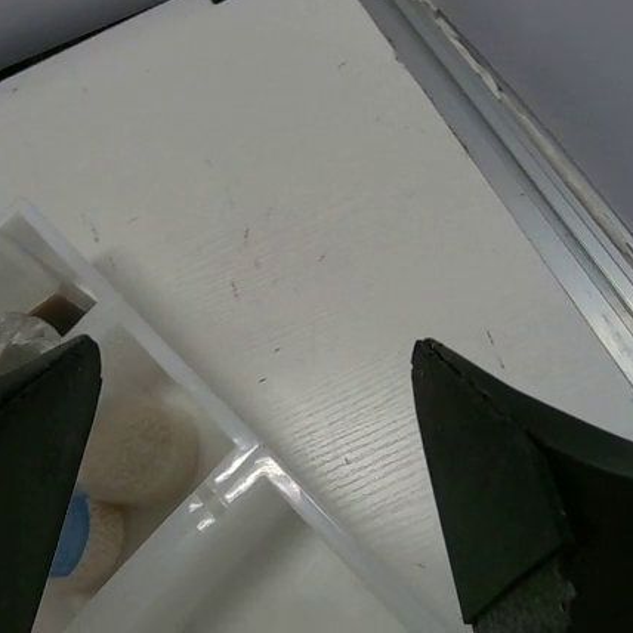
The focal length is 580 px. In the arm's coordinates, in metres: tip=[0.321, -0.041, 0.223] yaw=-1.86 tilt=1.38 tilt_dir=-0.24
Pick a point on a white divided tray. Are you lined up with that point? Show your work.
White divided tray: pixel (244, 555)
Going straight down, the gripper lands at: (363, 482)
Gap right in the image: about -0.066 m
Gap up in the image: about -0.037 m
Image right, in the arm's axes = (cos(yaw), sin(yaw)) = (cos(-1.86), sin(-1.86)) = (-0.285, -0.958)
Image up, in the arm's axes = (-sin(yaw), cos(yaw)) = (0.958, -0.285)
Move = gap right * image right + gap up * image up = -0.066 * (-0.285, -0.958) + (-0.037) * (0.958, -0.285) = (-0.017, 0.074) m
Target = tip + move = (0.321, -0.041) + (-0.017, 0.074) = (0.304, 0.033) m
Distance to move = sqrt((-0.017)^2 + 0.074^2) = 0.076 m
Lined up (within 0.02 m)? 0.076 >= 0.02, so no
